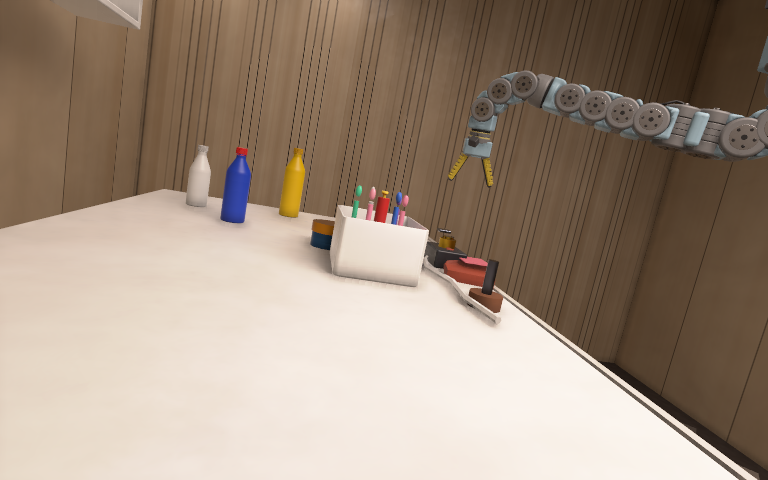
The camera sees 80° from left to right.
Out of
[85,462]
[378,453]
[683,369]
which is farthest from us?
[683,369]

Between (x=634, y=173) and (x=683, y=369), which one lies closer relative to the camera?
(x=683, y=369)

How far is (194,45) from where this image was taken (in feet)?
7.866

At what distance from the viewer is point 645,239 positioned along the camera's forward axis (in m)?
3.009

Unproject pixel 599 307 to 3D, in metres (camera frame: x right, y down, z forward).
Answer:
(1.443, 0.452, 3.054)

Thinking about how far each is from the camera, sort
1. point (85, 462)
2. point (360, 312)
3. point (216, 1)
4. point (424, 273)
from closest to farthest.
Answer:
point (85, 462) → point (360, 312) → point (424, 273) → point (216, 1)

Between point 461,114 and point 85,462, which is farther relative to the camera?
point 461,114

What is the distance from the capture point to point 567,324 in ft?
9.979

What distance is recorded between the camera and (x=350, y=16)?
8.149 feet

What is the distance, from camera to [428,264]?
1.188 meters

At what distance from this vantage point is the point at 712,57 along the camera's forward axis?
2752 mm

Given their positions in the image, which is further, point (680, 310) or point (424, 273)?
point (680, 310)

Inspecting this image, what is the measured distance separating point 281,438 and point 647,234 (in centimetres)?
318.9

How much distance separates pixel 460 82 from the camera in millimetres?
2638

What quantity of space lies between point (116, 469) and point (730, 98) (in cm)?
326.9

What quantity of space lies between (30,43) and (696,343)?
10.821 ft

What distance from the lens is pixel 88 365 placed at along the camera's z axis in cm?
45.3

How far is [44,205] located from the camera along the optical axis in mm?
1665

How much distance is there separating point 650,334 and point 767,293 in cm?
76.9

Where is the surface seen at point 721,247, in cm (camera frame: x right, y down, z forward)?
(184.5, 4.1, 249.2)

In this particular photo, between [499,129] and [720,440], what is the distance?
199.6cm

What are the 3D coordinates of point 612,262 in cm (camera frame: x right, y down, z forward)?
(150.6, 14.8, 300.4)

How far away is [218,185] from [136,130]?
0.488 metres
